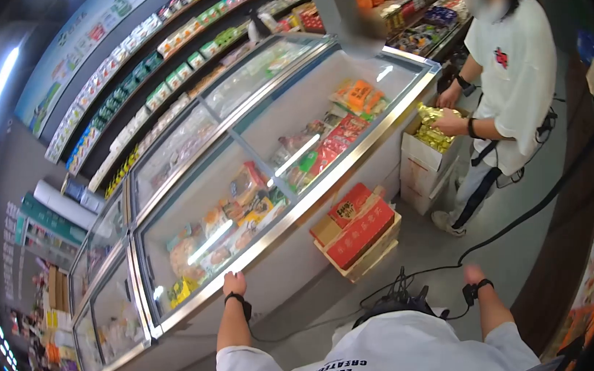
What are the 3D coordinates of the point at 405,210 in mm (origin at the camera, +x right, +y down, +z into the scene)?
(716, 169, 1342)

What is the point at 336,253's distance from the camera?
0.77 meters

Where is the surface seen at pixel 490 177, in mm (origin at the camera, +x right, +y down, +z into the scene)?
(727, -21, 605)

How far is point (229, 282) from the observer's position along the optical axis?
68.4 cm

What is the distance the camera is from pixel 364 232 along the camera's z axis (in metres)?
0.78

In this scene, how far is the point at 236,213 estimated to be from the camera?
1325 mm

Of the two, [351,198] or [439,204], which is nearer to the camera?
[351,198]

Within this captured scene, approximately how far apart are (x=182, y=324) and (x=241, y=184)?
2.841 ft

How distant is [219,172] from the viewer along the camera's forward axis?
5.268ft

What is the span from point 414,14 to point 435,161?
1.34m

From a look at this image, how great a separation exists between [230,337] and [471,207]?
1.08 meters

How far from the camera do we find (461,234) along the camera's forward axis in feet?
3.68

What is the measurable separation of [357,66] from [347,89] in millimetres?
178

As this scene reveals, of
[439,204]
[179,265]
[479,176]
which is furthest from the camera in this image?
[439,204]

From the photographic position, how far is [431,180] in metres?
0.98

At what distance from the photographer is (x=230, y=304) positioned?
1.778 ft

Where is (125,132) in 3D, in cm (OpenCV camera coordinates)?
(-259.5, -77.8, 258.3)

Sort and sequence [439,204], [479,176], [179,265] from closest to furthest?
[479,176] < [179,265] < [439,204]

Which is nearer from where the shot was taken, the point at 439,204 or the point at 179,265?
the point at 179,265

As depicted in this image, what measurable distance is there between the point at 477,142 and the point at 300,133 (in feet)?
3.29

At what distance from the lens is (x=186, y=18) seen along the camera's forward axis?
2095 millimetres

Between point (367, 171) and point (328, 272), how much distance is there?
712mm

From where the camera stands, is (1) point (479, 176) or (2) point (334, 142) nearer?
(1) point (479, 176)
